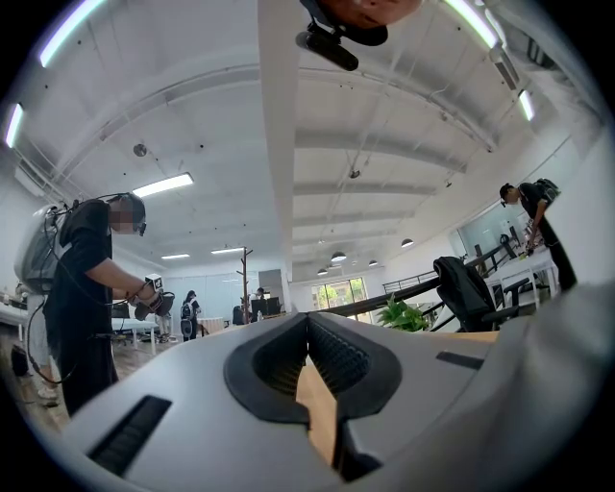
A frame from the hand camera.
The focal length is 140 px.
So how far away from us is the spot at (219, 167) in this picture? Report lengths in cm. 263.4 centimetres
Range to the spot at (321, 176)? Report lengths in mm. 3579 millimetres
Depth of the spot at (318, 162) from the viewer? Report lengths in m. 3.148 metres
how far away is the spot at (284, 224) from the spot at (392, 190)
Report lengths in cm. 409.8 centimetres
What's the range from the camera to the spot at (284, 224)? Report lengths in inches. 82.9 inches
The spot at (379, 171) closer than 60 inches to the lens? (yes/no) No
